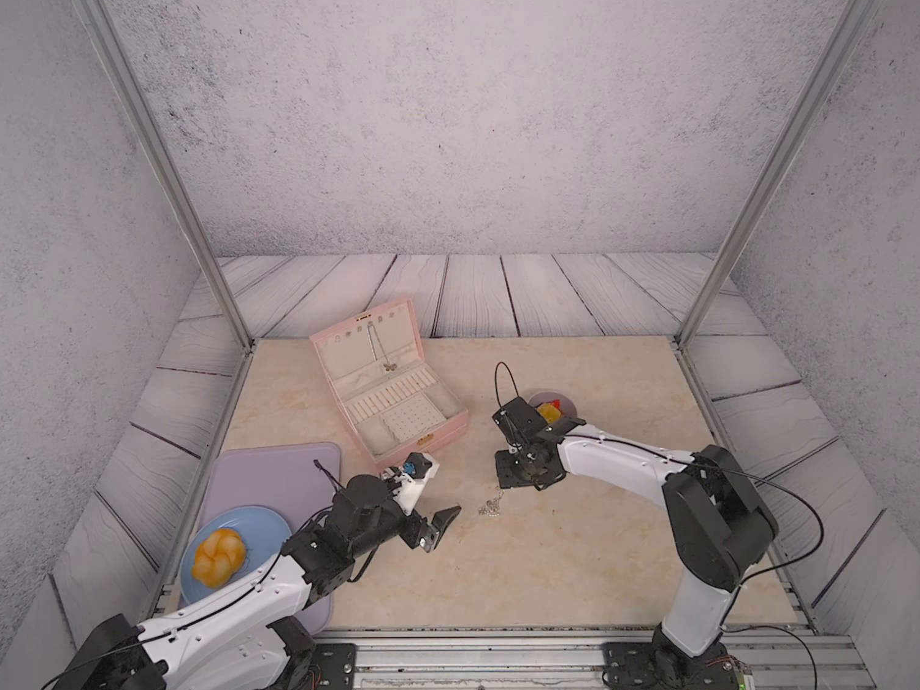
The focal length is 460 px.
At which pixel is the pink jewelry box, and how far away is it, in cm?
(391, 404), 101.8 cm
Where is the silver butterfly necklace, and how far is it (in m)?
(371, 327), 0.978 m
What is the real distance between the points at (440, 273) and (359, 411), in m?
0.384
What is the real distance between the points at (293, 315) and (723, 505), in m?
1.032
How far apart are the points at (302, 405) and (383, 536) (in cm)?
52.0
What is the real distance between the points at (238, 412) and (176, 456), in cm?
17.5
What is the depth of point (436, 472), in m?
0.707
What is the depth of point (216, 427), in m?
1.120
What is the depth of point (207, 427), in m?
1.092
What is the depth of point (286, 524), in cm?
87.8
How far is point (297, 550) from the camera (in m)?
0.603
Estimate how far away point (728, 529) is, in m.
0.494
